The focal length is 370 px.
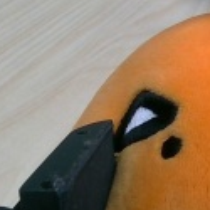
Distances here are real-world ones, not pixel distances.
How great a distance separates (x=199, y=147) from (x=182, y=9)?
8.57 inches

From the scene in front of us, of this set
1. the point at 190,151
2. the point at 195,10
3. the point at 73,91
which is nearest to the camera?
the point at 190,151

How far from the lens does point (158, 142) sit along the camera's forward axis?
0.297ft

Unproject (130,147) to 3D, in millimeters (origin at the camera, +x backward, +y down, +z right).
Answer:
(-95, 11, 7)

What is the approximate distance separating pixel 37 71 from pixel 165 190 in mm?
184

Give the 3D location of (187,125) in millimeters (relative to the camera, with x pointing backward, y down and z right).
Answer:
(-89, 5, 20)

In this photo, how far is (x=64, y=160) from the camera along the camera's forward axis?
79mm

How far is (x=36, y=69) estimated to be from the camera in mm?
256

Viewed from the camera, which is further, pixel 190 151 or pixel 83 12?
pixel 83 12

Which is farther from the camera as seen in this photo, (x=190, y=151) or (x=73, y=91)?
(x=73, y=91)

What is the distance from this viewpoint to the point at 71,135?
0.302ft

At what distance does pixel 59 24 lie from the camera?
0.29m

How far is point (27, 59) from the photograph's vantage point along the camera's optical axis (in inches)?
10.38

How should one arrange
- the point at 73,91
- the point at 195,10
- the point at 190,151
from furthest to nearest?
the point at 195,10 → the point at 73,91 → the point at 190,151

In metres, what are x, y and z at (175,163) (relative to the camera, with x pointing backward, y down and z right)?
(-0.086, 0.014, 0.017)

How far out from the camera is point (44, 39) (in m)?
0.28

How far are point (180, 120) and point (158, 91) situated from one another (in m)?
0.01

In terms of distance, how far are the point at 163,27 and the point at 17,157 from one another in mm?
136

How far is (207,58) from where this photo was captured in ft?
0.31

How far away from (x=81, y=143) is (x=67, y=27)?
8.15 inches

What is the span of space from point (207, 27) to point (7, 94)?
0.16 m

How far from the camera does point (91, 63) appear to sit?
254 millimetres
